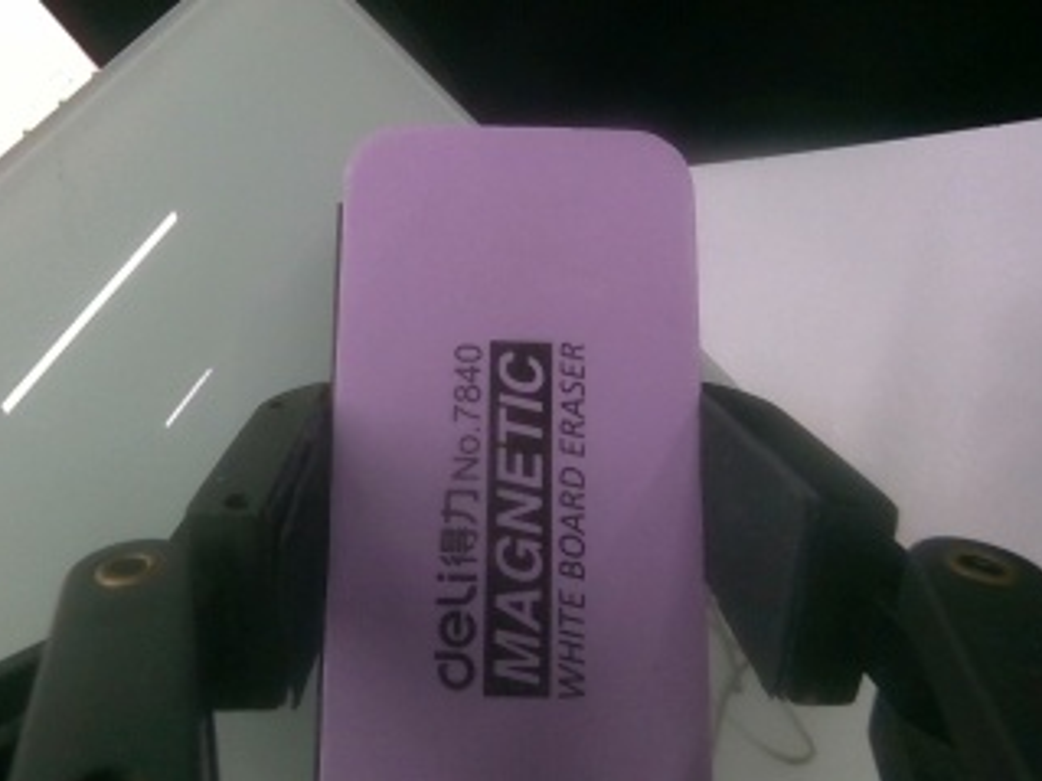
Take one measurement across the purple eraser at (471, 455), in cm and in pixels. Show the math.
True size ≈ 4.3 cm
Edge pixels: (334, 455), (697, 455)
Apparent size = 697 − 334 = 363 px
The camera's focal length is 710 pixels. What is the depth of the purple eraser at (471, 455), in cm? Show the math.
Distance from the camera = focal length × true size ÷ apparent size = 710 × 4.3 ÷ 363 = 8.4 cm
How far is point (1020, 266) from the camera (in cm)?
31.9
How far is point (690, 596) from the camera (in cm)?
8.2
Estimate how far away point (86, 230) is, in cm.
11.9
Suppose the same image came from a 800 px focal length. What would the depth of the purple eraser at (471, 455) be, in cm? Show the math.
Distance from the camera = focal length × true size ÷ apparent size = 800 × 4.3 ÷ 363 = 9.5 cm
